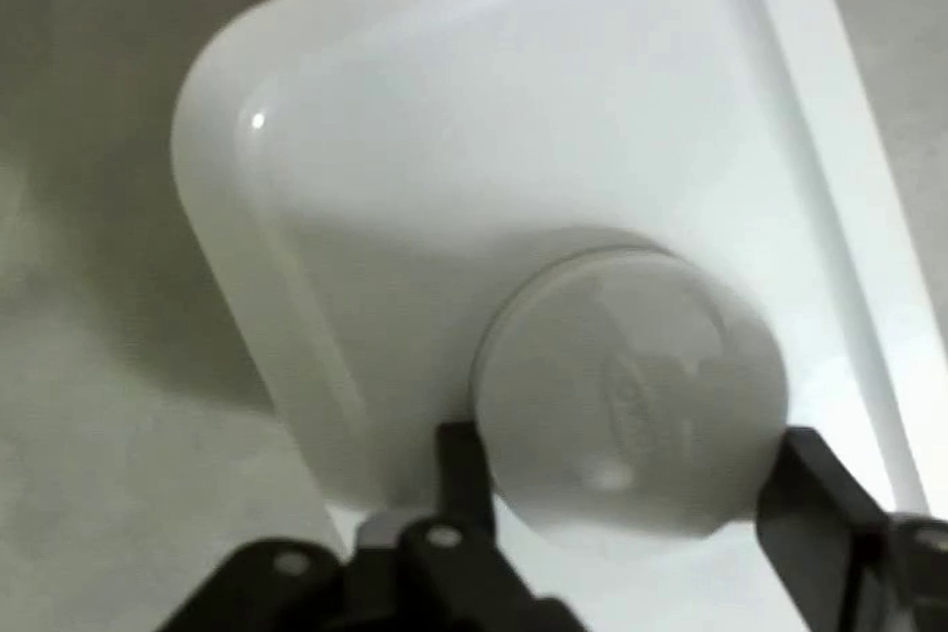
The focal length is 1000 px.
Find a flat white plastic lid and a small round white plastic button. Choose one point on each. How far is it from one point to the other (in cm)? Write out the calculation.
Flat white plastic lid: pixel (519, 124), depth ≈ 15.3 cm
Small round white plastic button: pixel (631, 383), depth ≈ 15.9 cm
Gap in the image plane ≈ 4.4 cm
Depth gap = 15.9 - 15.3 = 0.6 cm
Straight-line distance = √(gap in the image plane² + depth gap²) = √(4.4² + 0.6²) = 4.4 cm
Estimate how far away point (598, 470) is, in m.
0.16
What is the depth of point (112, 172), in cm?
30.7
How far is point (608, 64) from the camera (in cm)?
15.1
